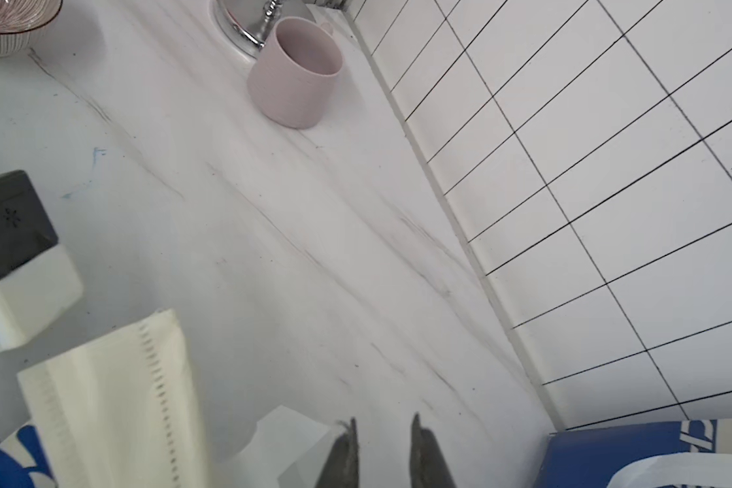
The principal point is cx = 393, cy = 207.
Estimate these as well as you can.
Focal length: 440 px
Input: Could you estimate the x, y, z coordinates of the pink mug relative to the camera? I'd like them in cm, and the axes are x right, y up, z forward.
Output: (-9.2, 14.8, 50.4)
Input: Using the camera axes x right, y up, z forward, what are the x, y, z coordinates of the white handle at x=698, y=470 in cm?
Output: (25.6, -19.8, 35.4)
